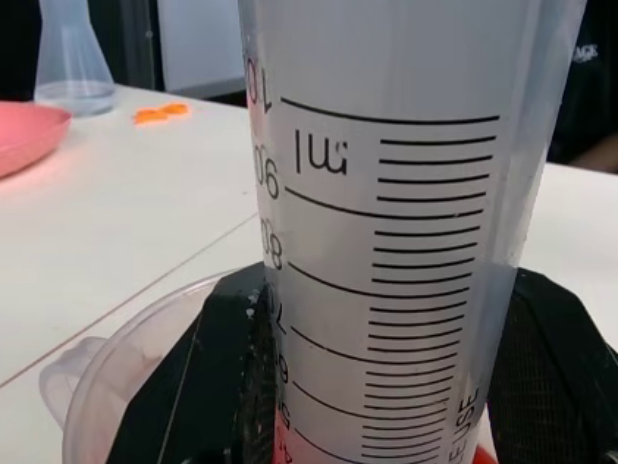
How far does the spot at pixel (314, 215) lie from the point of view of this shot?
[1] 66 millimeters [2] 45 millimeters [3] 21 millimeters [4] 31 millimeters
[1] 66 millimeters
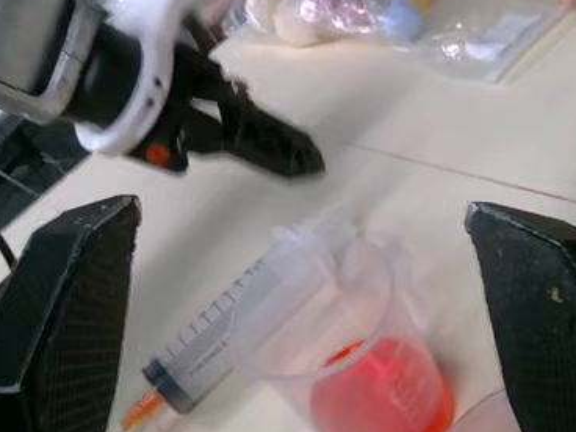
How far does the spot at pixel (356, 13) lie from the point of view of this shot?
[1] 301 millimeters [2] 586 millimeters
[2] 586 millimeters
